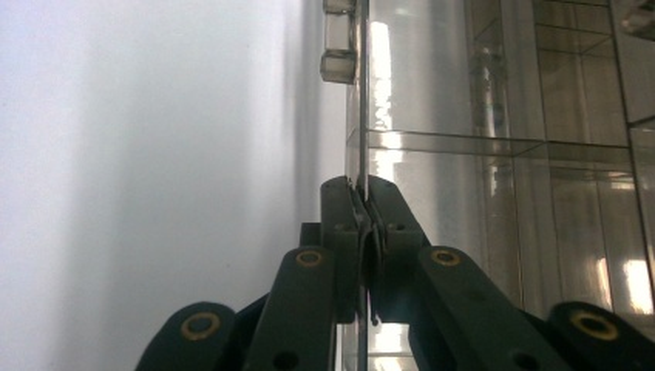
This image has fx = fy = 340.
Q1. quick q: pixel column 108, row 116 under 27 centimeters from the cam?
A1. yes

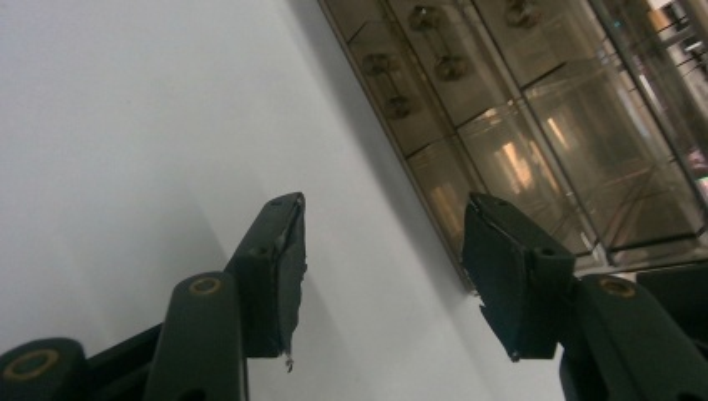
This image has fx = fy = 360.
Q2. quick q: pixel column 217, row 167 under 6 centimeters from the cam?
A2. no

